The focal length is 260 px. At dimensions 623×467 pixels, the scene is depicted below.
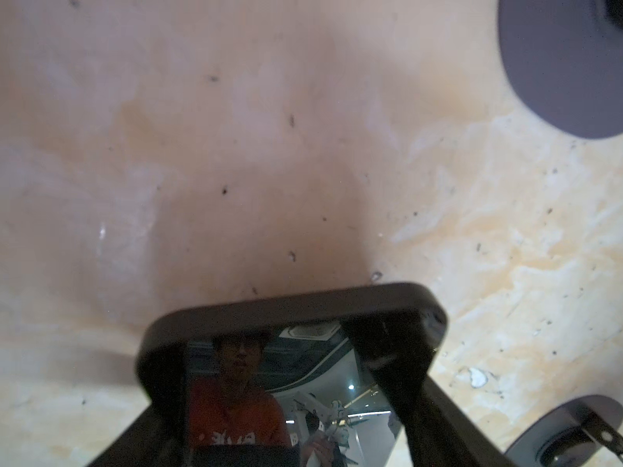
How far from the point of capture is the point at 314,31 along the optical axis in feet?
0.20

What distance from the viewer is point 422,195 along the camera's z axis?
0.09 metres

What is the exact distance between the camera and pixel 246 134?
67 mm

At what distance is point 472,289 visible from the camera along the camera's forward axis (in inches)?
4.20

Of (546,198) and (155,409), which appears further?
(546,198)

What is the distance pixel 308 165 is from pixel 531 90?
6.8 cm

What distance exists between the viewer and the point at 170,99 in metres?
0.06

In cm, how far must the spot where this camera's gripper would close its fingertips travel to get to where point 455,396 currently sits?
8.8

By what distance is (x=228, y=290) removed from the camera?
0.272ft

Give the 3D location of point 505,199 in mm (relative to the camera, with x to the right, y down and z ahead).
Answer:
(66, -11, 93)

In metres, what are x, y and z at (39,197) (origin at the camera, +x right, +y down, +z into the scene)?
(-0.068, -0.008, 0.063)

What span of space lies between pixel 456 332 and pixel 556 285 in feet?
0.15

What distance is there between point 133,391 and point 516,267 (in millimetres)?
150

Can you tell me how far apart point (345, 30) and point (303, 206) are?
0.04m

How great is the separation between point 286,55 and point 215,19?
1.7 cm

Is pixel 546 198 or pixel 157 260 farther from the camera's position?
pixel 546 198

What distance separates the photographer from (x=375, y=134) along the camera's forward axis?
75mm

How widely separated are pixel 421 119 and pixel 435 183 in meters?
0.02

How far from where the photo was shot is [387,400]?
85mm

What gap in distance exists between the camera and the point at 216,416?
70 mm

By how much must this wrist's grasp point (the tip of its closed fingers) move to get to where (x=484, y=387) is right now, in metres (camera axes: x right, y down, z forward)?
(0.091, 0.021, 0.041)

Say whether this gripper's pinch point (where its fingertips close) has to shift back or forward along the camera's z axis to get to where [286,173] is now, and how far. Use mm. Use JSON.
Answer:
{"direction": "back", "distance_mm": 21}

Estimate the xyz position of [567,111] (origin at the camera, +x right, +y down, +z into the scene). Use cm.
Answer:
(7.9, -3.5, 8.4)

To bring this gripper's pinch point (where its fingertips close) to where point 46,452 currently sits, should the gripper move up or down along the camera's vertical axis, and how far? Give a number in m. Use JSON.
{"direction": "down", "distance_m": 0.025}
